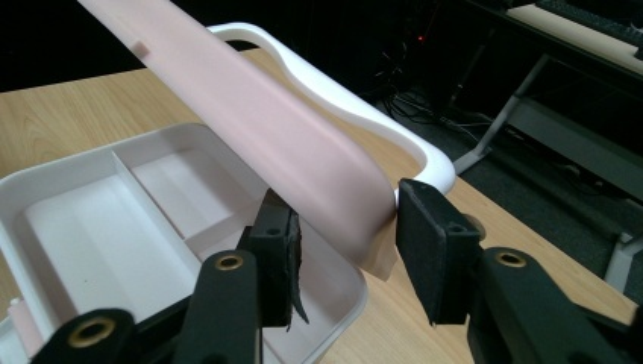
does the pink lid at (279,128) sit further than 7 centimetres away from the lens yes
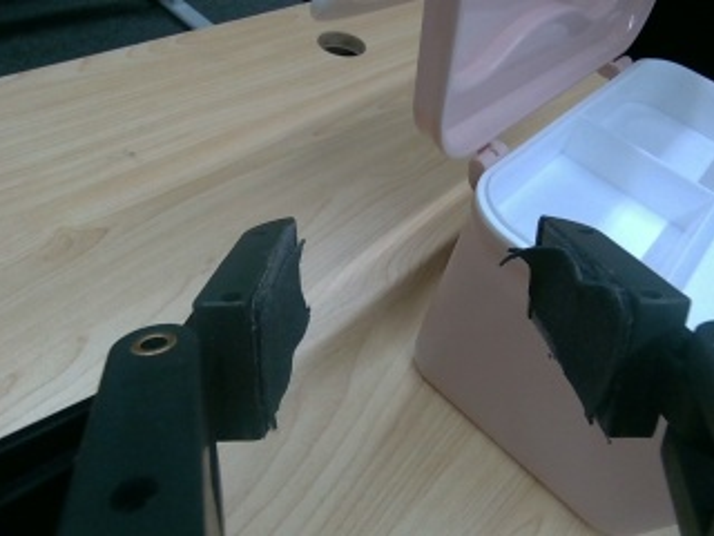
does the spot at (351,34) sit further than 100 centimetres away from the lens no
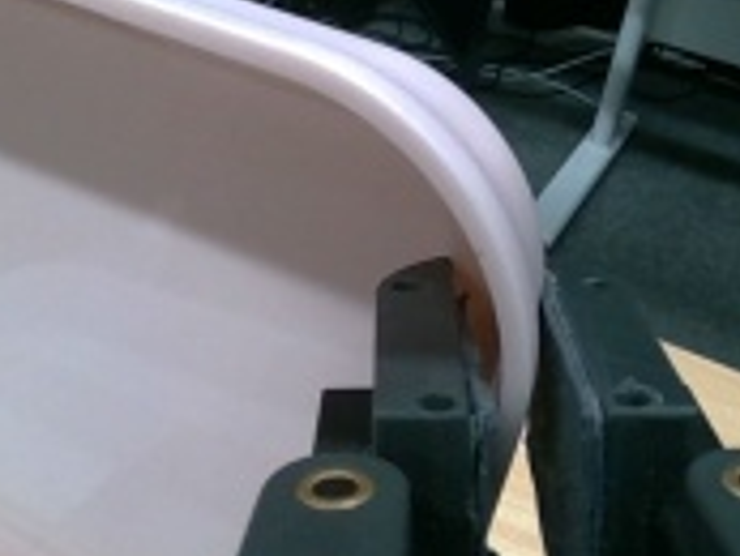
does the spot at (600,27) sit further than 340 centimetres away from the lens no
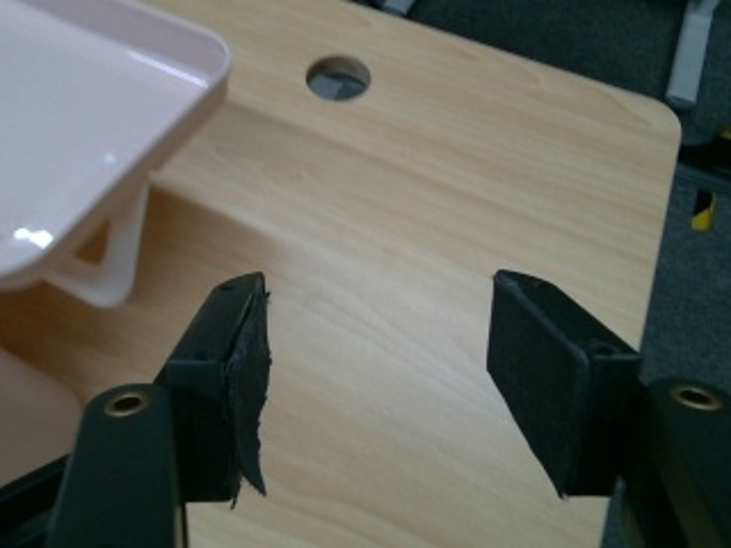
does the lid at (3,113) sit further than 50 centimetres away from the lens no
